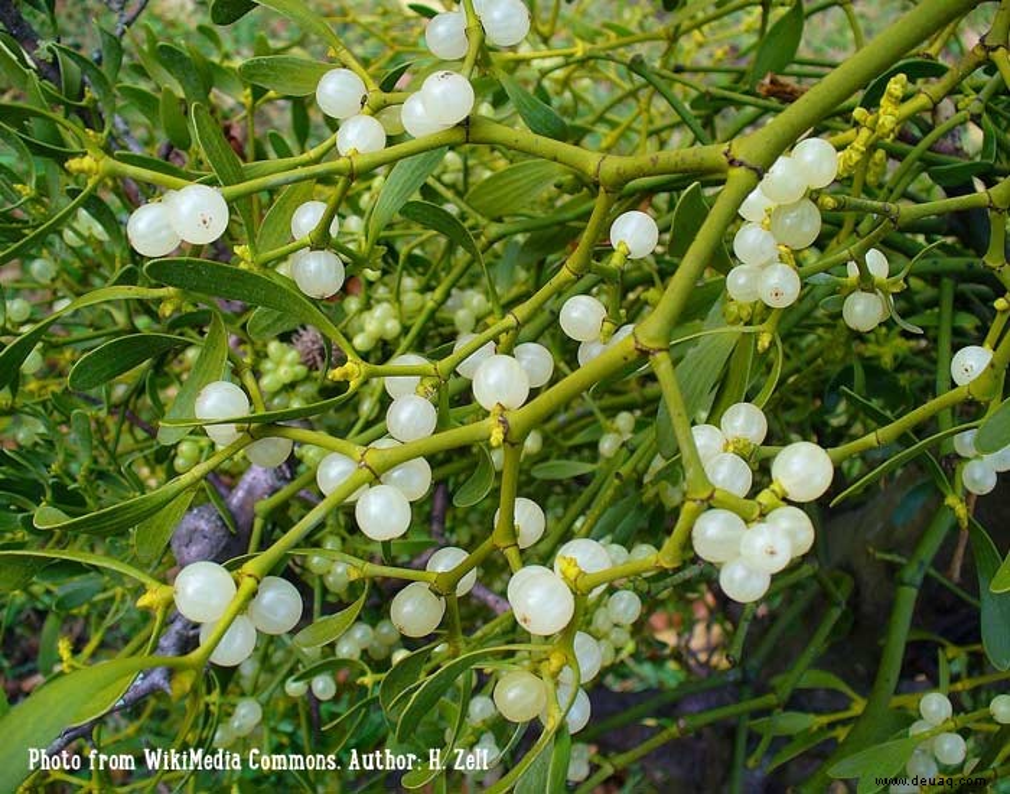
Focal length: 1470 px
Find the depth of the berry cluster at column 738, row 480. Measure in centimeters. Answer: 21.1cm
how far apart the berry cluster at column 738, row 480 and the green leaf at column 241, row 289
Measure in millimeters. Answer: 75mm
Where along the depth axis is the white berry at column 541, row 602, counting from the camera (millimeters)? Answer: 202mm
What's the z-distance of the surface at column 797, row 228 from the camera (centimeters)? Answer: 22.6cm
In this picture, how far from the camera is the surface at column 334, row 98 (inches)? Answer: 9.0in
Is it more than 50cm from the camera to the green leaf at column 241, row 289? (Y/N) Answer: N
